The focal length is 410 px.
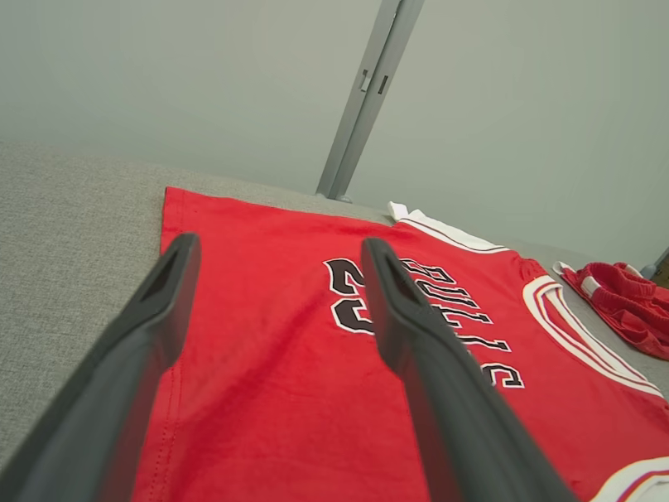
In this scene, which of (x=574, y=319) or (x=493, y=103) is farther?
(x=493, y=103)

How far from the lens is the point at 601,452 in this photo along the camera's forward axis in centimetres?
28.7

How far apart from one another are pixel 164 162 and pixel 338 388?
55.9 centimetres

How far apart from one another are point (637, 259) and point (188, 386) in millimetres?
1250

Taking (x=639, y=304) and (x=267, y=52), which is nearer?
(x=639, y=304)

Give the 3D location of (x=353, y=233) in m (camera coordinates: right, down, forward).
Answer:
(0.019, -0.019, 0.425)

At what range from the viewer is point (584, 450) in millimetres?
283

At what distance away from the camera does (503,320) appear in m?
0.38

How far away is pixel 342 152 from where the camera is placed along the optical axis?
0.78m

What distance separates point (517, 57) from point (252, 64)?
48.5 cm

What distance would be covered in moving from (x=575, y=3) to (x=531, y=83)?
0.14 m

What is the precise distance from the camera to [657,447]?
313 millimetres

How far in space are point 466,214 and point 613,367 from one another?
585mm

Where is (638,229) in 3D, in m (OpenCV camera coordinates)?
(0.724, -0.055, 1.069)

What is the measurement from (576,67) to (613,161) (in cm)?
24.9

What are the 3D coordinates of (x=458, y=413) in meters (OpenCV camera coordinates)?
(0.020, 0.027, 0.071)

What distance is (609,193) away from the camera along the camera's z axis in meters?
0.99

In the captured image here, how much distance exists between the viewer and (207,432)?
0.612ft

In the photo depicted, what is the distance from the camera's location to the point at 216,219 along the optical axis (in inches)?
13.64

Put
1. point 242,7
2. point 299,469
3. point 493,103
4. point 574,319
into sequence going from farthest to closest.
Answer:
1. point 493,103
2. point 242,7
3. point 574,319
4. point 299,469

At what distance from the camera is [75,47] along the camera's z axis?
0.50m

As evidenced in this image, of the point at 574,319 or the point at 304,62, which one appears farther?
the point at 304,62

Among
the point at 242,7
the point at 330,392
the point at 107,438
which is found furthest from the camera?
the point at 242,7
